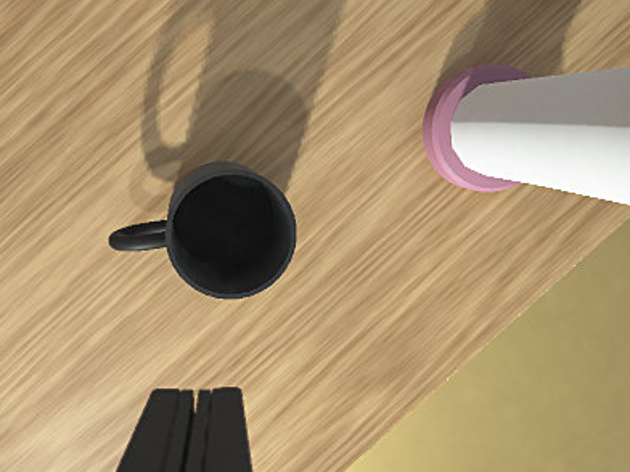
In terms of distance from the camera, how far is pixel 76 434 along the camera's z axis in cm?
42.8

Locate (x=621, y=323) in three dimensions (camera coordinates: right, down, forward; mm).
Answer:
(770, 219, 1628)

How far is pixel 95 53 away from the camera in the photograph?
1.257 feet

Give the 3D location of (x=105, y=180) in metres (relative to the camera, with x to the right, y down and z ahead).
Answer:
(-0.145, -0.038, 0.400)

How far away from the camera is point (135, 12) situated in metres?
0.384

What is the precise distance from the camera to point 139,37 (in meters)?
0.387

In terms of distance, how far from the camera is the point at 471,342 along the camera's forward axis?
48.4 centimetres

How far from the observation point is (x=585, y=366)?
64.14 inches

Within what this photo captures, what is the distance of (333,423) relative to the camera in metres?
0.471

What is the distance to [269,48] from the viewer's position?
40.8 cm
